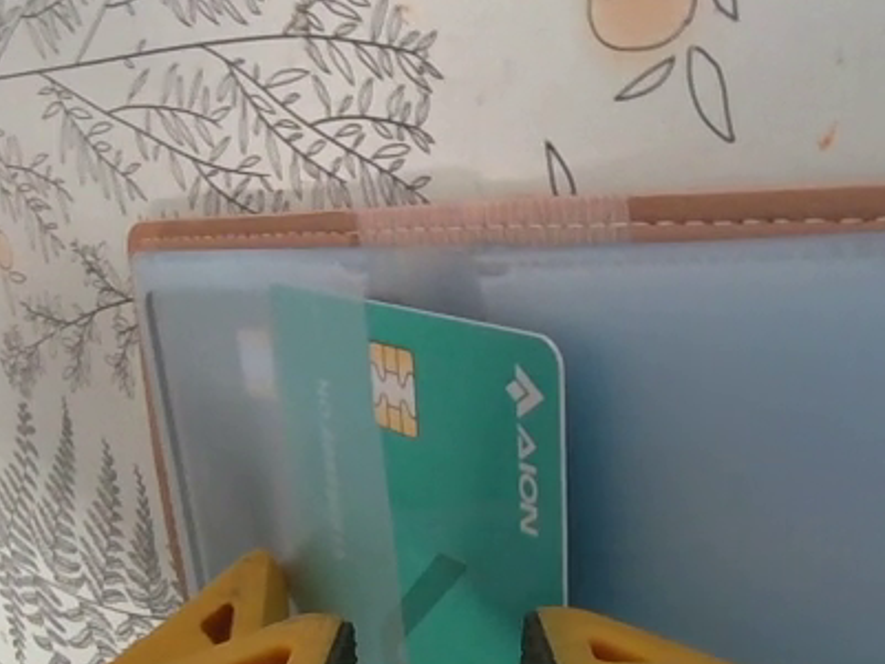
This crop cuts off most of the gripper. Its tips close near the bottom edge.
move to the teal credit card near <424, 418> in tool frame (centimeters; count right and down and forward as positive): [0, -2, 2]
